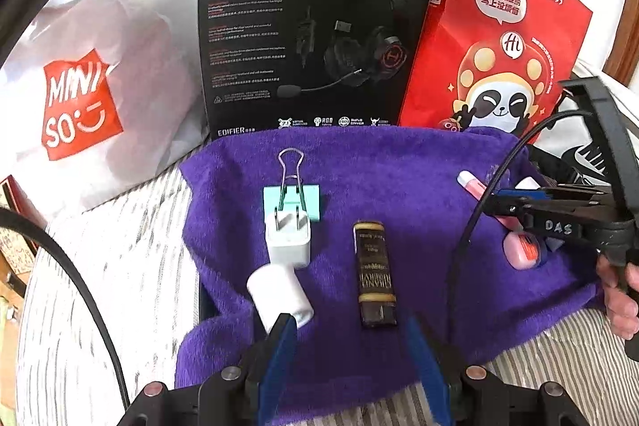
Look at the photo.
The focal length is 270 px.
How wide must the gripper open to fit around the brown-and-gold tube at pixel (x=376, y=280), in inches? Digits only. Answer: 0.8
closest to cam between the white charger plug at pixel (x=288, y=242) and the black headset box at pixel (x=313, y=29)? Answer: white charger plug
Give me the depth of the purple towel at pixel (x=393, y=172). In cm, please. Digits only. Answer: 24.9
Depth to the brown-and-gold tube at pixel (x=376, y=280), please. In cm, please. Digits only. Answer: 16.9
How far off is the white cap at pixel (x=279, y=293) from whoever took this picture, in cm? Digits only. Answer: 13.9
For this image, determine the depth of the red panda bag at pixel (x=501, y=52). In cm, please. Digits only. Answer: 20.5
